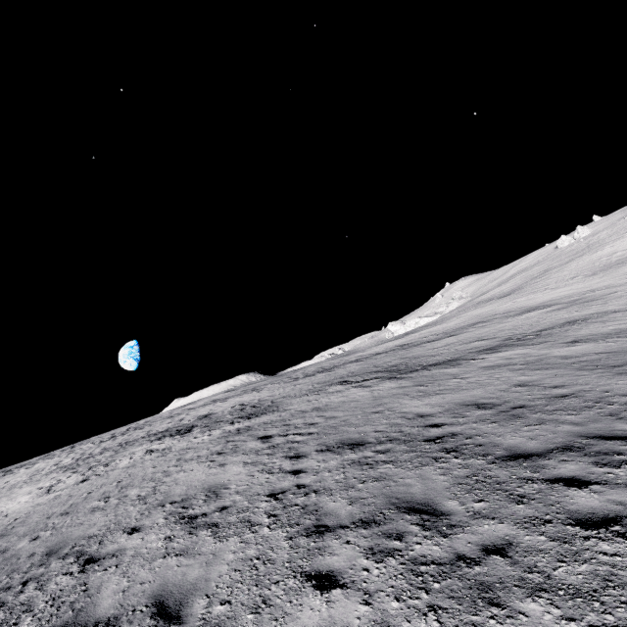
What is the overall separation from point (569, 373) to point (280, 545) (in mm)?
10857

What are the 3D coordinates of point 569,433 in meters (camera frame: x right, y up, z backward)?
(5.37, -2.51, -6.57)

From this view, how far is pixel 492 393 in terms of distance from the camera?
35.0ft

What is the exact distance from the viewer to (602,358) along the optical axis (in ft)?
37.8

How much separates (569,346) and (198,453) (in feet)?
58.1

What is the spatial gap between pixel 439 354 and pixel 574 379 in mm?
13135

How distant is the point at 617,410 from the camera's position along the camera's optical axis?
706 centimetres

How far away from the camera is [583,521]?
13.6 ft

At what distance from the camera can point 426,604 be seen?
11.6 ft

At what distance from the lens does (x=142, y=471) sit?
1377 centimetres

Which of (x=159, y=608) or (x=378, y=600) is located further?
(x=159, y=608)

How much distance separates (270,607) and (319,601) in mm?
677

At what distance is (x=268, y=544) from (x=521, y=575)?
3853mm

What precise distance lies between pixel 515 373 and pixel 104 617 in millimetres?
13746

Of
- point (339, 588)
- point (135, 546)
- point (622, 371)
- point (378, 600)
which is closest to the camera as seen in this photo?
point (378, 600)

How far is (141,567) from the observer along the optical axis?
5.92m

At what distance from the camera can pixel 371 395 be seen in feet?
50.9

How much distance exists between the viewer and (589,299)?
2792cm

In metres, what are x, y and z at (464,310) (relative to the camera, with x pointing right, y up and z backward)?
(27.75, 0.63, -57.47)

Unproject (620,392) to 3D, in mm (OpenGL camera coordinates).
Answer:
(7883, -2024, -8047)

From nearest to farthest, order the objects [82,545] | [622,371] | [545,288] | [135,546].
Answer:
[135,546], [82,545], [622,371], [545,288]

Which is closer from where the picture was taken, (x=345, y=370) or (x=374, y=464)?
(x=374, y=464)
